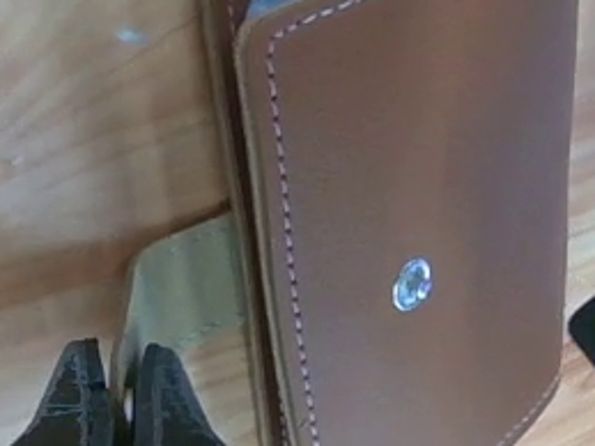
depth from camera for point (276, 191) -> Around 14.2 centimetres.
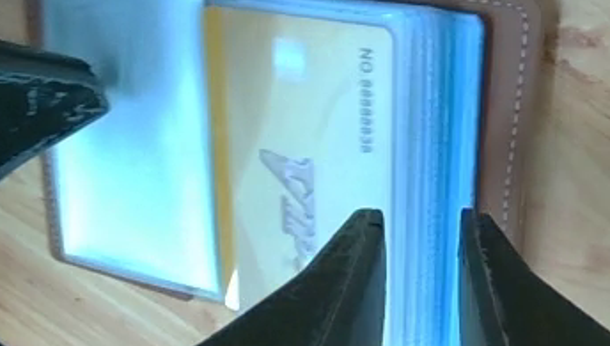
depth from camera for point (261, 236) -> Around 20.7 centimetres.
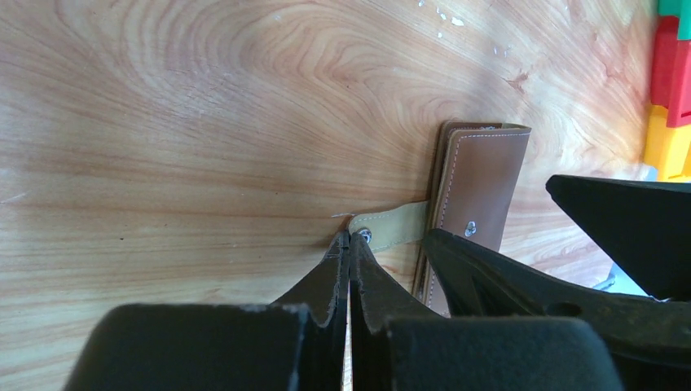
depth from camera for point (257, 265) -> Around 12.9 centimetres.
